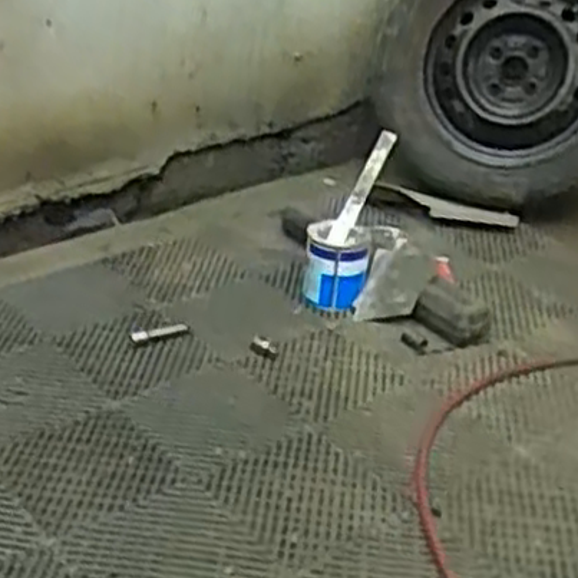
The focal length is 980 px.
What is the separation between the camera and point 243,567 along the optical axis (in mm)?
1110

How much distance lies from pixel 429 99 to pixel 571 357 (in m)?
0.69

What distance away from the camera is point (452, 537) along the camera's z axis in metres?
1.18

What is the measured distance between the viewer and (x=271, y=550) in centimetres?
114.0

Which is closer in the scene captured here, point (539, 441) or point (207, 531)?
point (207, 531)

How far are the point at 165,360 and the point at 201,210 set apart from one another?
0.54 meters

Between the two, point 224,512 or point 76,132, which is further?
point 76,132

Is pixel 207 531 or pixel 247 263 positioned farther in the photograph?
pixel 247 263

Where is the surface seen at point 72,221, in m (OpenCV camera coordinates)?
(-0.450, -0.140, 2.018)

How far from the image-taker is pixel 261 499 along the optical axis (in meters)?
1.22

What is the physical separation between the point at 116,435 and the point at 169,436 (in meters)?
0.07

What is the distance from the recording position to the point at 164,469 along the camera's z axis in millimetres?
1245

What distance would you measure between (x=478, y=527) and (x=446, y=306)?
1.462ft

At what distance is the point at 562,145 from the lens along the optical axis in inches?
75.52

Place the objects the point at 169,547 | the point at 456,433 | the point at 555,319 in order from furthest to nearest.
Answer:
1. the point at 555,319
2. the point at 456,433
3. the point at 169,547

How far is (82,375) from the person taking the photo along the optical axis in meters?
1.43

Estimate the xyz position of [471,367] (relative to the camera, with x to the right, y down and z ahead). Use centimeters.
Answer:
(27.9, 12.1, 150.7)

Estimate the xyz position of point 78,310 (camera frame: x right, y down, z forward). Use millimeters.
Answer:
(-343, 35, 1575)

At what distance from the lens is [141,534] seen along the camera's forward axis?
1.15m

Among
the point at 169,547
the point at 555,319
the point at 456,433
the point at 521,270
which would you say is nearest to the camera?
the point at 169,547

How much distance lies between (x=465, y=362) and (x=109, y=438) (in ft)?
1.86

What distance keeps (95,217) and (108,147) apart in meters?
0.15

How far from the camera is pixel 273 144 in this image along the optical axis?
2356 millimetres
